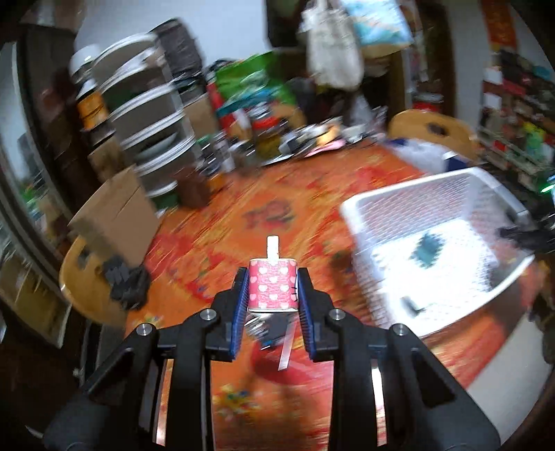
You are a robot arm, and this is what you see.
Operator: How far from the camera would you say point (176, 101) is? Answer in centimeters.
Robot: 58.7
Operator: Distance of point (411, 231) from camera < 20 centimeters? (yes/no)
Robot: No.
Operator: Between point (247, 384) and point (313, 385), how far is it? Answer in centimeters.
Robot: 9.0
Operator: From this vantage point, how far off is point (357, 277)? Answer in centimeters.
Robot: 32.7
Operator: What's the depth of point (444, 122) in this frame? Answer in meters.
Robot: 0.561
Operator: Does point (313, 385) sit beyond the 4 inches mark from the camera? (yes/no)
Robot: Yes.
